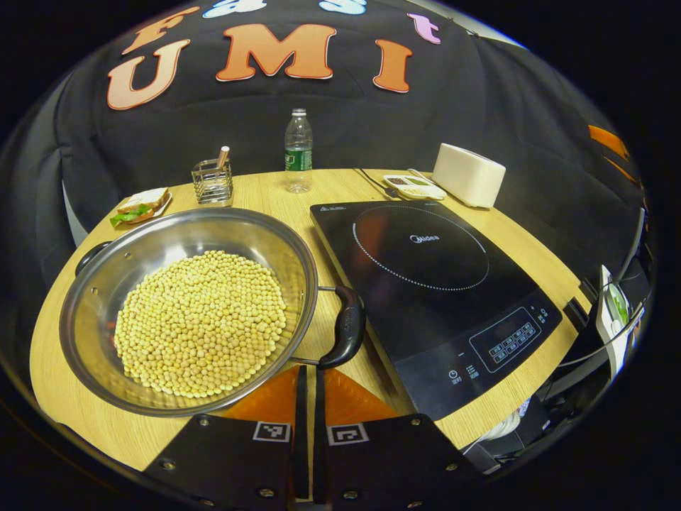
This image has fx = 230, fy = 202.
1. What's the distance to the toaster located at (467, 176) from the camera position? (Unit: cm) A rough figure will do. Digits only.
49
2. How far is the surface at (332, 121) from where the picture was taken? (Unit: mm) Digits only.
639
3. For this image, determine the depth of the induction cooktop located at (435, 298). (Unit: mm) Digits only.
207
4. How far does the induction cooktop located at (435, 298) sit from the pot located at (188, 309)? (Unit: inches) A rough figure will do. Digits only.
10
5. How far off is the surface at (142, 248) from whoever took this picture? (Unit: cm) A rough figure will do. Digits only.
22
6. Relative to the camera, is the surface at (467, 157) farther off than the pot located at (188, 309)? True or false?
True
